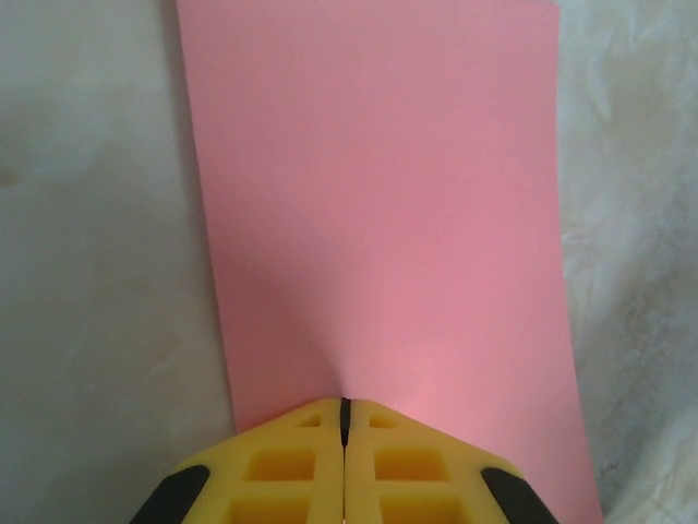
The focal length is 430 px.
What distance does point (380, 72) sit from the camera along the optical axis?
0.281ft

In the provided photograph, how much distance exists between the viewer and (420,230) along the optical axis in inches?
3.88

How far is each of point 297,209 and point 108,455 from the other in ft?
0.175

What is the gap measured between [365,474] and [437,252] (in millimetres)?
56

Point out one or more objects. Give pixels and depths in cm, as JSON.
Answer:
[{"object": "sheet", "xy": [381, 195], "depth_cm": 9.1}]

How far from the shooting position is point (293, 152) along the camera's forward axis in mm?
79

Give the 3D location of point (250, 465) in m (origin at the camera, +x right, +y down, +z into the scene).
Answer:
(-0.015, 0.032, 0.069)

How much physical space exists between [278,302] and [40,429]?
0.042 m

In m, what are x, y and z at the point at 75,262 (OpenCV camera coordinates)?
(-0.040, 0.000, 0.064)

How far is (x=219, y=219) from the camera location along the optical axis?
74 mm

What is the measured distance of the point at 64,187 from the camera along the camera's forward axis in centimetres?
6.1

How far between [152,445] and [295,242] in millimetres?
44

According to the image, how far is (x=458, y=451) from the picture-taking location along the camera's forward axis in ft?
0.226

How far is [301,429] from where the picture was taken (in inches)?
3.00

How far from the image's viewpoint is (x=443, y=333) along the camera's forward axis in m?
0.108

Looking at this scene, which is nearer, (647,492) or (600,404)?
(600,404)

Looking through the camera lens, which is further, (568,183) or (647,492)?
(647,492)

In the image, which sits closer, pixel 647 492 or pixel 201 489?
pixel 201 489
